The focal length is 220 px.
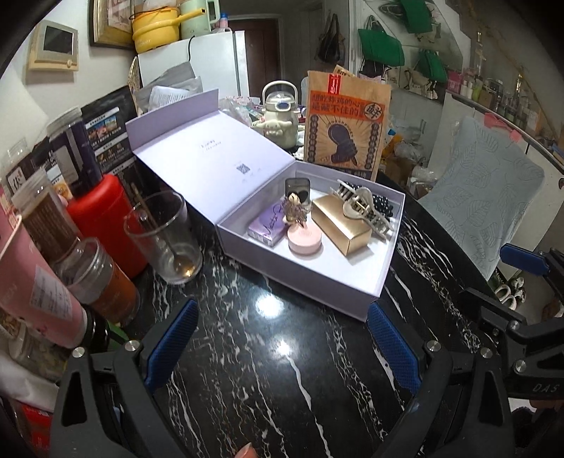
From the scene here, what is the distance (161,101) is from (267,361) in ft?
2.066

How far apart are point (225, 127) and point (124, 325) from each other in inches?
15.70

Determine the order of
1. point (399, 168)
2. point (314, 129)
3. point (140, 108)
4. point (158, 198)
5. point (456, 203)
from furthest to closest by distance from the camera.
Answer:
point (399, 168) > point (456, 203) > point (140, 108) > point (314, 129) > point (158, 198)

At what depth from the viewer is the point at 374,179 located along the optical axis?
0.406 meters

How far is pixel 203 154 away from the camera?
1.093 ft

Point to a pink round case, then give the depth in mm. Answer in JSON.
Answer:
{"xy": [305, 243], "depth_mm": 300}

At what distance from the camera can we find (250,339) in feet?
0.759

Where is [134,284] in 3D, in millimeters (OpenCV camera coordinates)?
(-234, 74, 282)

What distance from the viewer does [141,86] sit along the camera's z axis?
65.6 cm

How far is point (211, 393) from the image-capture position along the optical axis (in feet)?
0.601

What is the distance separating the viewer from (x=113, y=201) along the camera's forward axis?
22.0 cm

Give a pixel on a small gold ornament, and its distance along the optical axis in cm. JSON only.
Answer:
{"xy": [294, 210], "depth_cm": 32.1}

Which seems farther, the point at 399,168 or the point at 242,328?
the point at 399,168

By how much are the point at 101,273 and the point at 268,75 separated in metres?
4.047

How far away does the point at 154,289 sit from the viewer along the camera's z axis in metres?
0.278

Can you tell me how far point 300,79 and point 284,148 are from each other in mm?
2872

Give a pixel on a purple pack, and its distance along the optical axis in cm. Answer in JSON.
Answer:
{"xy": [264, 229], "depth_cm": 32.9}

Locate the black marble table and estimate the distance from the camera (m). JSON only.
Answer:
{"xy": [247, 388], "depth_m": 0.190}

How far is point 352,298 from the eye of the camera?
8.73 inches

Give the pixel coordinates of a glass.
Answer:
(166,236)

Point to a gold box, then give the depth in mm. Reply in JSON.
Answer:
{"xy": [340, 224], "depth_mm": 300}

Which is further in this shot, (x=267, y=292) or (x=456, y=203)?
(x=456, y=203)

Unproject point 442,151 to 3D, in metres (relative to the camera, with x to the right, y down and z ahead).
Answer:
(1.275, -0.689, 1.262)
